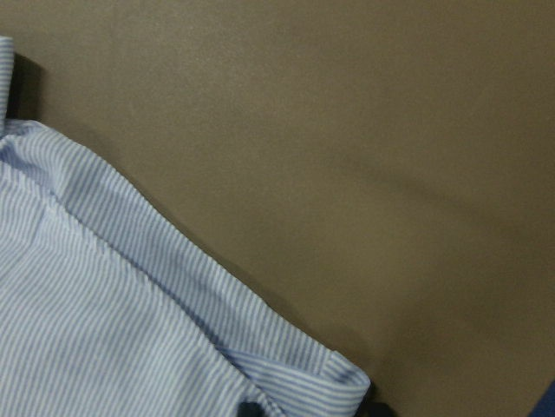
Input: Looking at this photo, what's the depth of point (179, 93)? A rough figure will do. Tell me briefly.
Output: Seen from the camera, point (179, 93) lies at a depth of 18 cm.
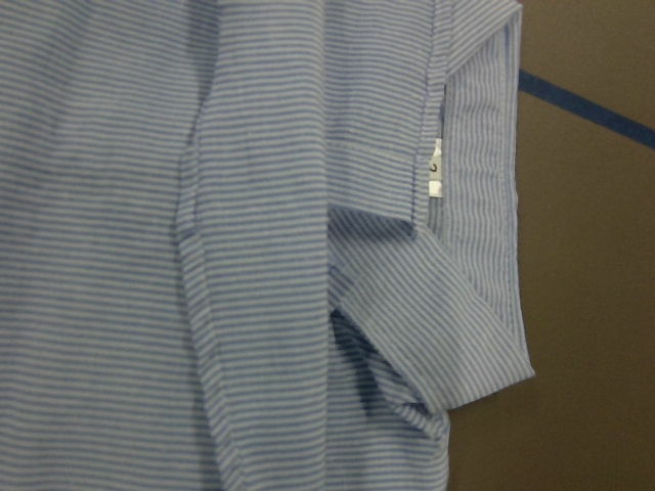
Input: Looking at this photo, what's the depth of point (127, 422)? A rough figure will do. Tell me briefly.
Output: Seen from the camera, point (127, 422) lies at a depth of 15 cm.
